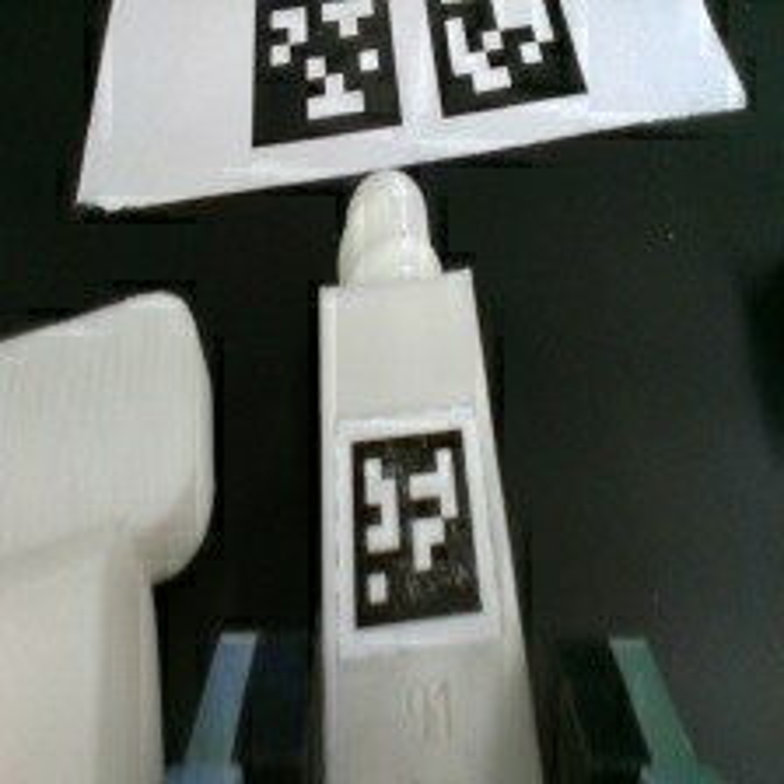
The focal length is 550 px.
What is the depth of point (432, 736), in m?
0.07
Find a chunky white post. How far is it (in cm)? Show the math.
Location: (414, 386)
Opposite edges: (325, 481), (500, 476)
Apparent span = sqrt((500 - 325)^2 + (481 - 476)^2) = 175 px
True span ≈ 2.7 cm
Depth = focal length * true span / apparent span = 550 * 2.7 / 175 = 8.5 cm
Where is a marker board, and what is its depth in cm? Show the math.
Location: (386, 89)
Opposite edges: (96, 105), (740, 105)
Apparent span = 740 - 96 = 644 px
True span ≈ 21.2 cm
Depth = focal length * true span / apparent span = 550 * 21.2 / 644 = 18.1 cm
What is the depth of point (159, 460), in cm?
11.2
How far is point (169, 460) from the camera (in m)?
0.11
